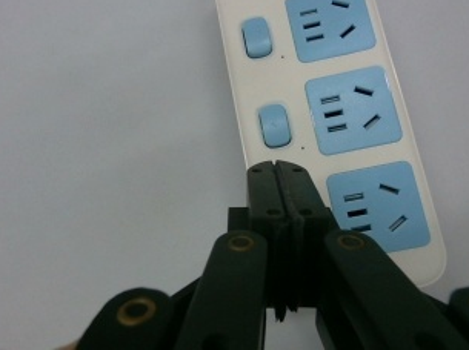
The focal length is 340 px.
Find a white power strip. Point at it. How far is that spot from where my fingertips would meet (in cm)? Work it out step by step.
Where the fingertips would meet: pixel (276, 188), depth ≈ 11.4 cm
White power strip: pixel (351, 120), depth ≈ 13.9 cm
Ahead = object depth − fingertip depth = 13.9 − 11.4 = 2.5 cm
Right of the fingertips ≈ 3.4 cm
Down from the fingertips ≈ -2.6 cm
Distance = √(ahead² + right² + down²) = √(2.5² + 3.4² + (-2.6)²) = 5.0 cm
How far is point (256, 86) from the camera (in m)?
0.147
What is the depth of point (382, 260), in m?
0.067
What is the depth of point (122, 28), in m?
0.195
